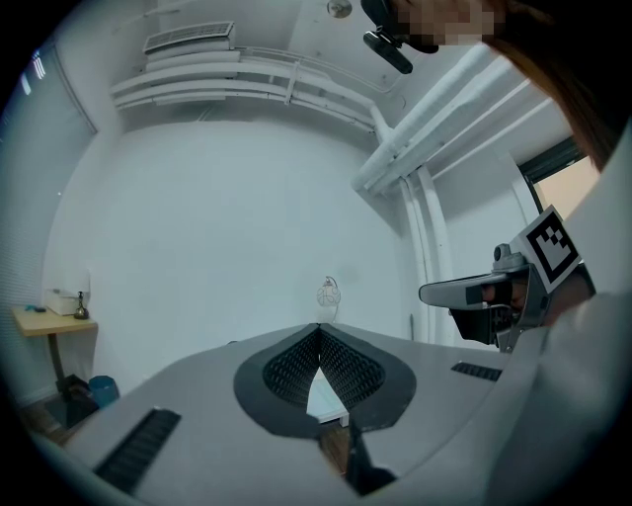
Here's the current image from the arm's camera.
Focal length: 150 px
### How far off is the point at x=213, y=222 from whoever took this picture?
Somewhere near 33.7 inches.

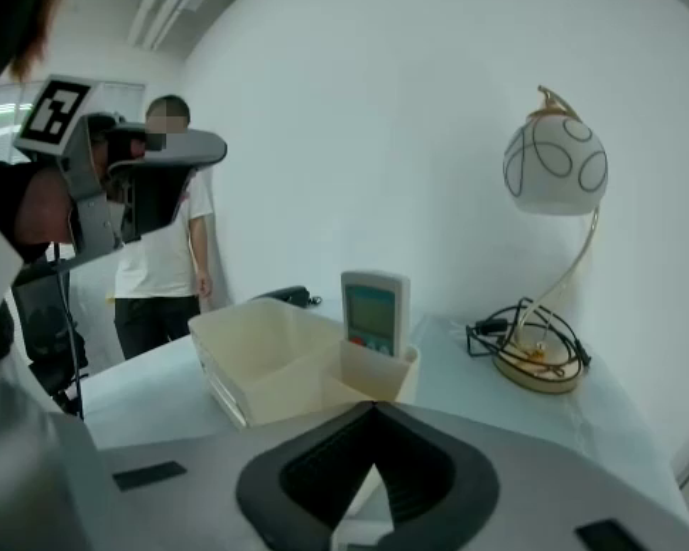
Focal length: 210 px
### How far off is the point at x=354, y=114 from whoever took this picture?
Somewhere near 20.4 inches.

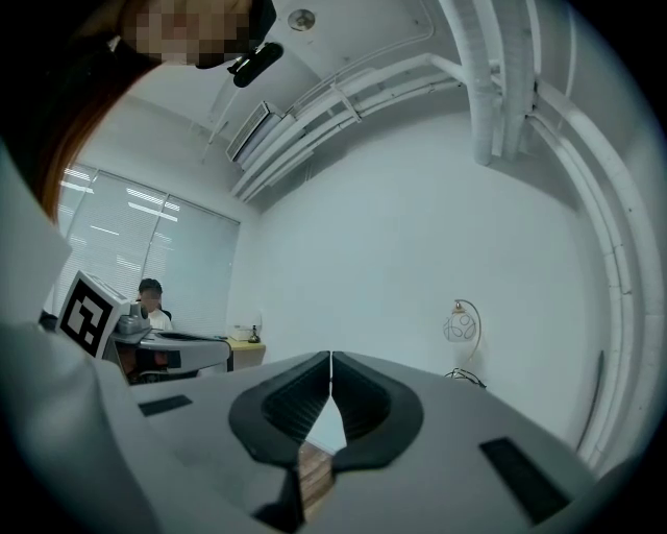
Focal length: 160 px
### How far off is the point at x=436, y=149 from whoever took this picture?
Somewhere near 34.0 inches.

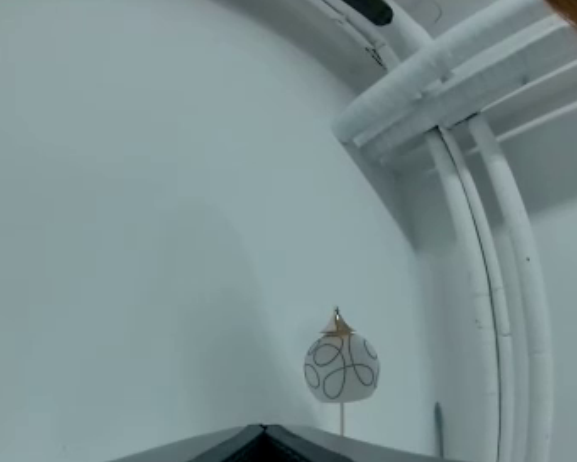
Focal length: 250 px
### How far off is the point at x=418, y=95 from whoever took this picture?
Somewhere near 41.6 inches.

